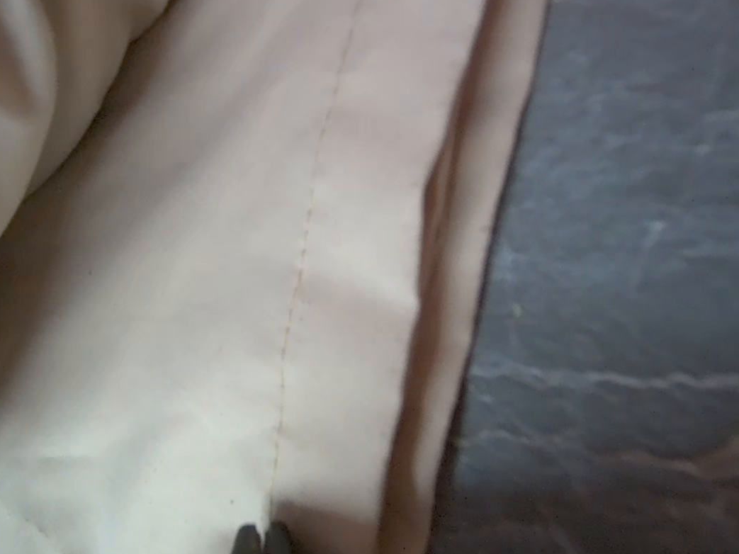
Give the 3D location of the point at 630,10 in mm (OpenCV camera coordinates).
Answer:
(37, -37, 82)

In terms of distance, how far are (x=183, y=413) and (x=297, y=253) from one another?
0.142ft

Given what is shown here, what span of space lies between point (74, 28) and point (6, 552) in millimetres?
146

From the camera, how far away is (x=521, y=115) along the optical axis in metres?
0.086

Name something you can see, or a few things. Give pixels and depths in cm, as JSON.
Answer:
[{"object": "stitched hem", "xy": [307, 222], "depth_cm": 9.3}]

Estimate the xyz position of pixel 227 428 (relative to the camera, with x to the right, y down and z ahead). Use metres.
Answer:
(-0.030, 0.030, 0.097)

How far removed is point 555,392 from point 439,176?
0.037 m

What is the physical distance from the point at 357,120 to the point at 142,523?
97 millimetres

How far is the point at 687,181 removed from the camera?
0.076 meters

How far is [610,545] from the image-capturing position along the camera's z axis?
7.4 cm

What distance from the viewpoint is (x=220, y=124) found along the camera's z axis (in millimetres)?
107

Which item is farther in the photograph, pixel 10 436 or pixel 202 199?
pixel 10 436

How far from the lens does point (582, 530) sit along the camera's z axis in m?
0.075

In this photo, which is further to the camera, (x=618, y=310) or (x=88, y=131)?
(x=88, y=131)

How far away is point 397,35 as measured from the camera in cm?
9.0

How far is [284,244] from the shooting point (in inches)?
3.74

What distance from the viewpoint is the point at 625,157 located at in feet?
0.260

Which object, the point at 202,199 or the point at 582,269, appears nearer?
the point at 582,269
